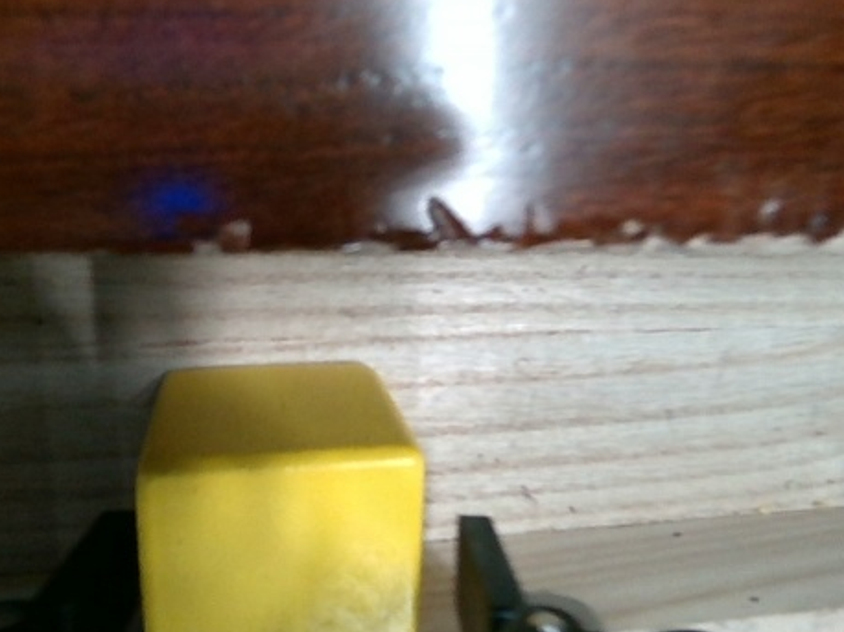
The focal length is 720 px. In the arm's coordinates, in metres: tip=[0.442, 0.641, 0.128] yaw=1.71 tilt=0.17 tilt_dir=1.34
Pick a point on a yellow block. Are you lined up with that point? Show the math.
Yellow block: at (282, 551)
Going straight down, the gripper lands at: (302, 546)
Offset right in the picture ~ -0.006 m
Offset up in the picture ~ 0.019 m
Picture right, in the arm's axes = (cos(yaw), sin(yaw)) = (cos(1.71), sin(1.71)) = (-0.139, 0.990)
Picture up, in the arm's axes = (-sin(yaw), cos(yaw)) = (-0.990, -0.139)
Move = offset right * picture right + offset up * picture up = -0.006 * (-0.139, 0.990) + 0.019 * (-0.990, -0.139) = (-0.018, -0.009) m
Goal = tip + move = (0.442, 0.641) + (-0.018, -0.009) = (0.424, 0.632) m
Length of the move = sqrt((-0.018)**2 + (-0.009)**2) = 0.02012 m
Lined up (within 0.02 m)? 0.02012 >= 0.02, so no
